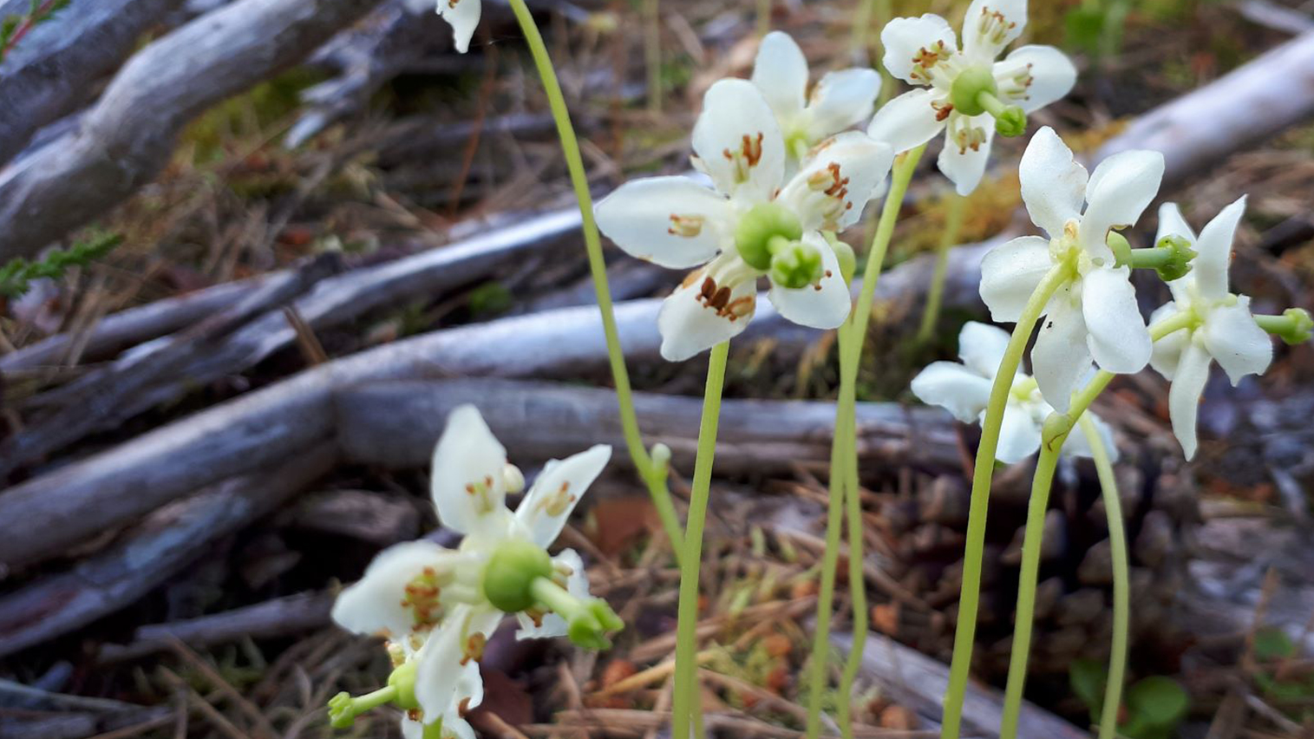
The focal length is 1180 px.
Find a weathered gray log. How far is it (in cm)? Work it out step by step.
Pixel: (660, 418)
Endpoints: (341, 413), (955, 438)
Size in pixels = sqrt((955 - 341)^2 + (438 - 413)^2) = 615 px
Real size: about 8.4 cm
Distance from the camera = focal length * real size / size in pixels = 1180 * 8.4 / 615 = 16.1 cm
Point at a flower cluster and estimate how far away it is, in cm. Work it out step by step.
Pixel: (473, 579)
Endpoints: (344, 722), (594, 446)
Size in pixels = sqrt((594 - 344)^2 + (722 - 446)^2) = 372 px
Real size: about 2.4 cm
Distance from the camera = focal length * real size / size in pixels = 1180 * 2.4 / 372 = 7.6 cm
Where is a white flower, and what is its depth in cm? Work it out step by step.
Pixel: (747, 223)
Endpoints: (660, 313), (864, 136)
Size in pixels = sqrt((864 - 660)^2 + (313 - 136)^2) = 270 px
Real size: about 1.9 cm
Distance from the camera = focal length * real size / size in pixels = 1180 * 1.9 / 270 = 8.3 cm
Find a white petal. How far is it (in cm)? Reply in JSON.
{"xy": [665, 219], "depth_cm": 8.4}
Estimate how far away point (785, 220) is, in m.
0.083
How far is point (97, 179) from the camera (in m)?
0.164
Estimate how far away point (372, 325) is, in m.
0.185
